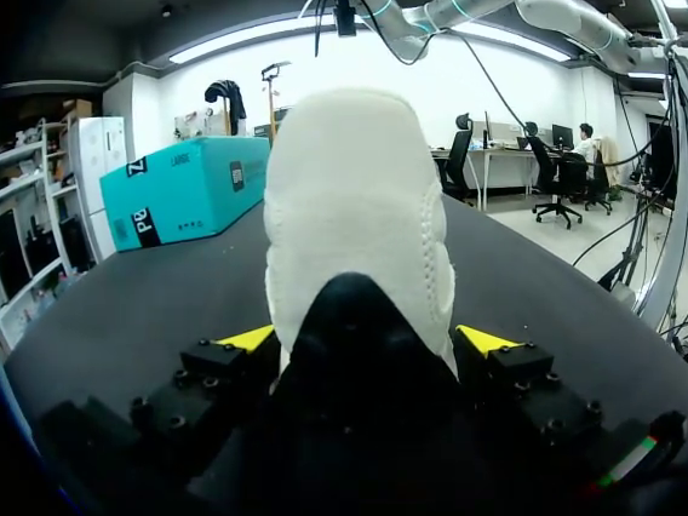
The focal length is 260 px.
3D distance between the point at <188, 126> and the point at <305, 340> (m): 3.99
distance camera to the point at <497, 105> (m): 2.66
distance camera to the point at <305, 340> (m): 0.07
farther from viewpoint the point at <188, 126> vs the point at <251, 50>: point at <188, 126>
